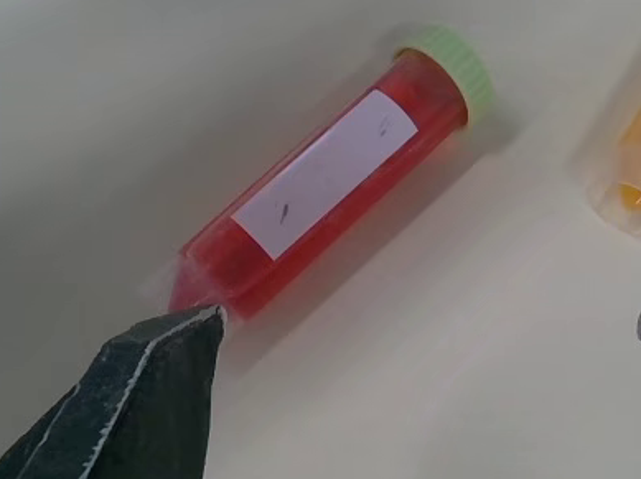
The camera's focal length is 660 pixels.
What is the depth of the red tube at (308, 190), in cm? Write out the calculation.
Physical size ~ 2.8 cm
Edge pixels: (281, 159), (343, 229)
Size in pixels = sqrt((343 - 281)**2 + (229 - 159)**2) = 94 px
Depth = focal length * physical size / size in pixels = 660 * 2.8 / 94 = 19.7 cm
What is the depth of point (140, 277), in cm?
19.8
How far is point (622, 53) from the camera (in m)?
0.24
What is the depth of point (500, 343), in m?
0.20
